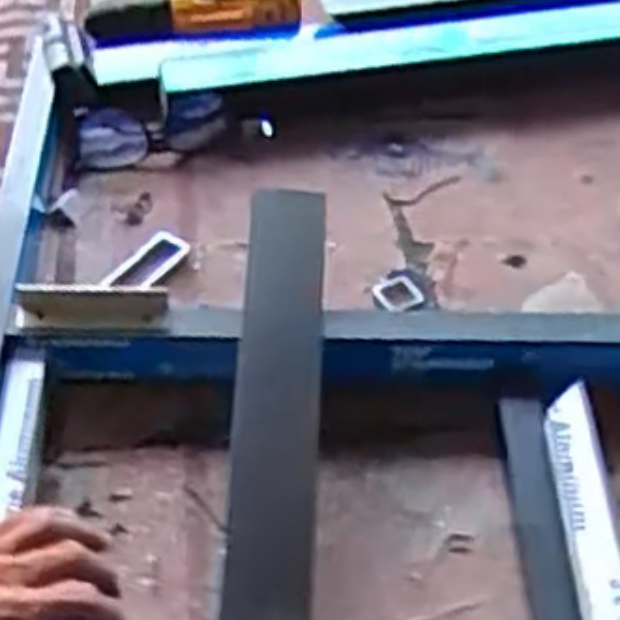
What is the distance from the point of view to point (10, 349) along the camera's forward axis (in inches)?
31.16

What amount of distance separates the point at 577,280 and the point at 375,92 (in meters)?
0.223

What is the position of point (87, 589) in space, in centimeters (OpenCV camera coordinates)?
(-11.5, 14.4, 64.8)

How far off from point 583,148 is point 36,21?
48.3 cm

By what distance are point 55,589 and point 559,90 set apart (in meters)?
0.586

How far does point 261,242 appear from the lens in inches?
31.45

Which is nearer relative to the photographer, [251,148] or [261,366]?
[261,366]

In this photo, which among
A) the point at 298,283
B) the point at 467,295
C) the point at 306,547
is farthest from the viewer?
the point at 467,295

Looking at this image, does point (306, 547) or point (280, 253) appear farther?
point (280, 253)

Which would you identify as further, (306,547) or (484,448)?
(484,448)

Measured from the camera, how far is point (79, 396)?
0.823m

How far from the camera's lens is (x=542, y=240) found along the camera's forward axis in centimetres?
93.1

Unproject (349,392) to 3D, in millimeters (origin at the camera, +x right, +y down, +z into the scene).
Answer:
(25, 54, 826)

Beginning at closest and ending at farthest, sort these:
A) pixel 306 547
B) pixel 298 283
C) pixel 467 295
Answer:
pixel 306 547
pixel 298 283
pixel 467 295

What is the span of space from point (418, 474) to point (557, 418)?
9.2cm

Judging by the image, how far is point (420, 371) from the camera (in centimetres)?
82.2

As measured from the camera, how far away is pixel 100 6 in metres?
1.109

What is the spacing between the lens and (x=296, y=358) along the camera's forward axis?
74.2 cm

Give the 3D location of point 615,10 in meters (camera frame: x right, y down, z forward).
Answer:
(0.266, -0.262, 1.088)

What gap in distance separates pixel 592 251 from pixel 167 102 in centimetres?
35.2

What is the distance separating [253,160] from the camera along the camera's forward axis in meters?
0.997

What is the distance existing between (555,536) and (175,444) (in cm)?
23.9

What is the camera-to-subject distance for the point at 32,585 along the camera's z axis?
63.5 centimetres
